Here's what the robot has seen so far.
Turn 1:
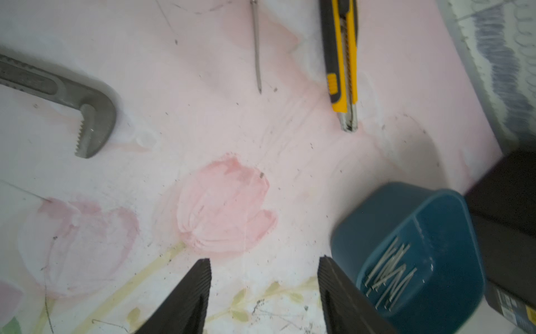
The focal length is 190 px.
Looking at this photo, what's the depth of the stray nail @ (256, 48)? 17.5 centimeters
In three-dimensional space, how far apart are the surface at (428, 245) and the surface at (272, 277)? 26.4 centimeters
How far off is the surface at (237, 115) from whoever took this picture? 18.5 centimeters
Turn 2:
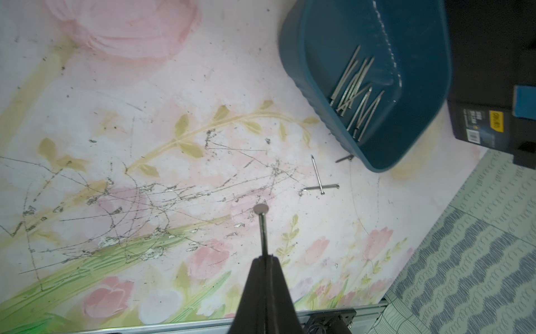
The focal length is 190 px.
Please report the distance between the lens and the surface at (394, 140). 29.1 centimeters
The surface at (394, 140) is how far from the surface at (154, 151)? 33.3 centimeters
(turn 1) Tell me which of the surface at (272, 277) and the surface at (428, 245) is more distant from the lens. the surface at (428, 245)
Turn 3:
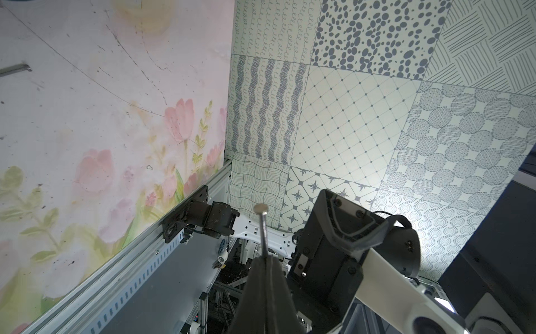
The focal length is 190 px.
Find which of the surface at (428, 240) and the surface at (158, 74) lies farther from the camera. the surface at (428, 240)
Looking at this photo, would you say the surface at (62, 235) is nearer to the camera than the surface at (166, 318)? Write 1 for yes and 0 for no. 1
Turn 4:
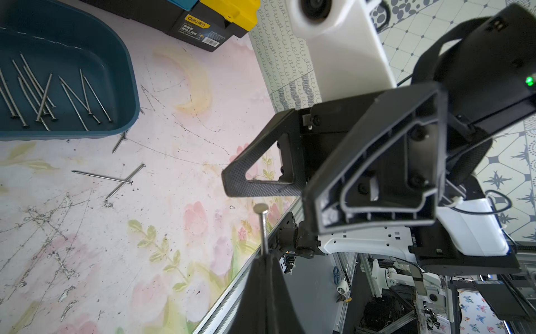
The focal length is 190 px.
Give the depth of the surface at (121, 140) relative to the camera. 31.6 centimeters
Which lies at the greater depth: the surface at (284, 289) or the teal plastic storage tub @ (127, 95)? the teal plastic storage tub @ (127, 95)
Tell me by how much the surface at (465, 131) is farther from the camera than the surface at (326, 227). 8.9 centimeters
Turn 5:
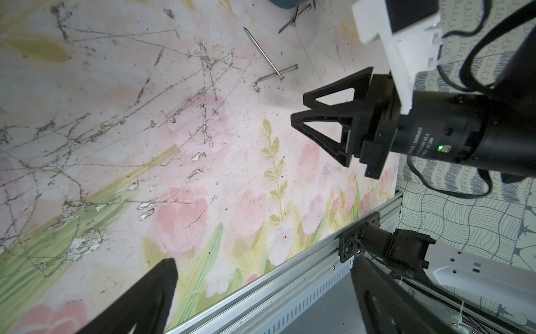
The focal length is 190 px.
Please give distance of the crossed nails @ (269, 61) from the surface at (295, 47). 5.6 centimeters
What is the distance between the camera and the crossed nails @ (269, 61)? 24.7 centimeters
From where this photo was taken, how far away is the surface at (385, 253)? 40.7 centimeters
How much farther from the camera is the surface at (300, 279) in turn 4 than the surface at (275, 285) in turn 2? 56.7 centimeters
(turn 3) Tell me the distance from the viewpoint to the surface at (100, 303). 34.6 centimeters
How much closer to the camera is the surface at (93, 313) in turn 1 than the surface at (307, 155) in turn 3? 54.7 centimeters
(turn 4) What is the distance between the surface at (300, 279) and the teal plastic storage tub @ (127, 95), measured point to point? 67.7 centimeters
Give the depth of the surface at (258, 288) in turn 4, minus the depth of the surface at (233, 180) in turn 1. -12.6 centimeters
